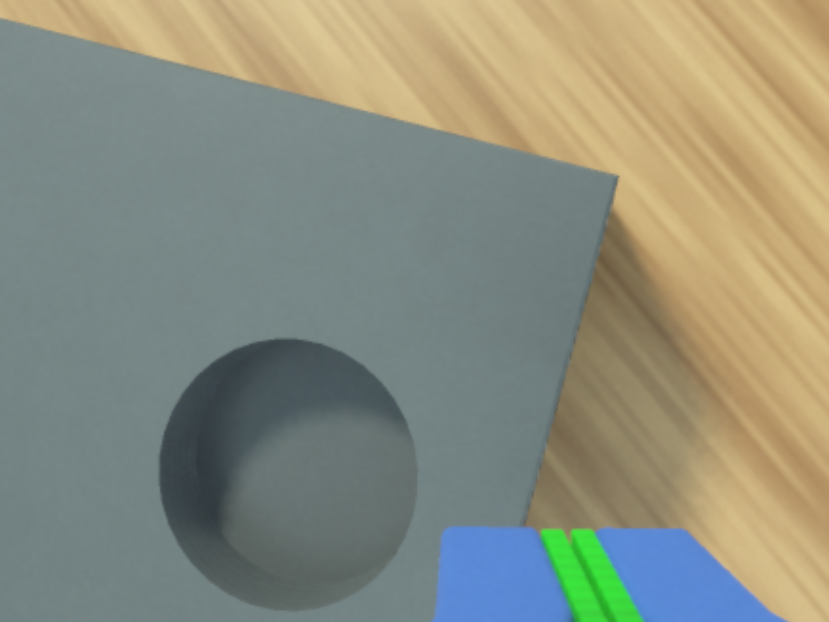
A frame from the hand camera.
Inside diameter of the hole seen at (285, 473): 1.5 inches
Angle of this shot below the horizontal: 81°
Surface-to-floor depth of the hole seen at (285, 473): 0.6 inches
